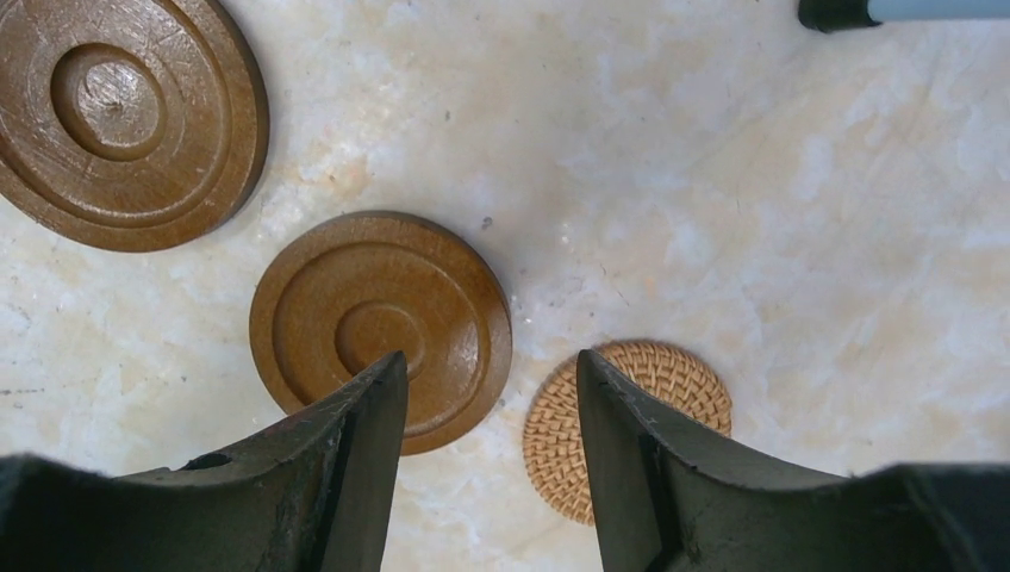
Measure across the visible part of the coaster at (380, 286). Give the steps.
True size ≈ 10.7 cm
Edges: (260, 282), (509, 370)
Size in pixels = √((509 − 260)² + (370 − 282)²) = 264 px
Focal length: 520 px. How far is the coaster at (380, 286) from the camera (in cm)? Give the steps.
Distance from the camera = focal length × true size ÷ size in pixels = 520 × 10.7 ÷ 264 = 21.1 cm
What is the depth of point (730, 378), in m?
0.24
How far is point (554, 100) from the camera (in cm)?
19.7
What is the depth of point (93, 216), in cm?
19.7
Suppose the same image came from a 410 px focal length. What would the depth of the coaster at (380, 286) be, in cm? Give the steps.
Distance from the camera = focal length × true size ÷ size in pixels = 410 × 10.7 ÷ 264 = 16.6 cm
